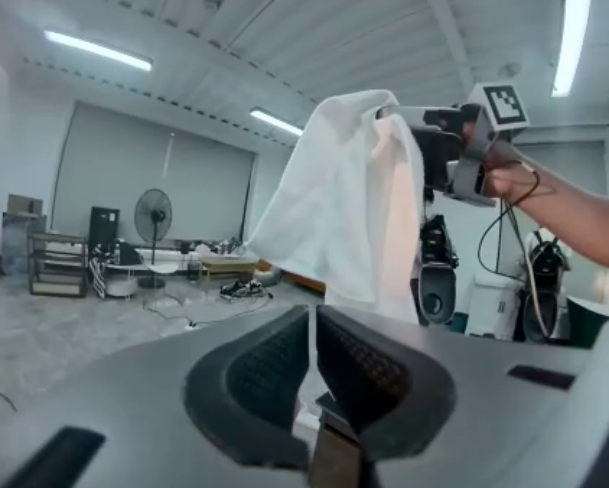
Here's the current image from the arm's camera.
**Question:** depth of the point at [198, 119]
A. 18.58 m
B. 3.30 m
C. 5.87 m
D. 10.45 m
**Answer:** B

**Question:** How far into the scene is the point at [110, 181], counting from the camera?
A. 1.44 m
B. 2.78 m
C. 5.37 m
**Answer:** B

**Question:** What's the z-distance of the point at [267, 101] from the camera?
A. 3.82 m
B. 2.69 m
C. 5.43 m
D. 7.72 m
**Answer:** B

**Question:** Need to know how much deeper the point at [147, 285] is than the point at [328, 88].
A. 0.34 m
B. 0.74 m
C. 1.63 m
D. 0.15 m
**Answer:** B

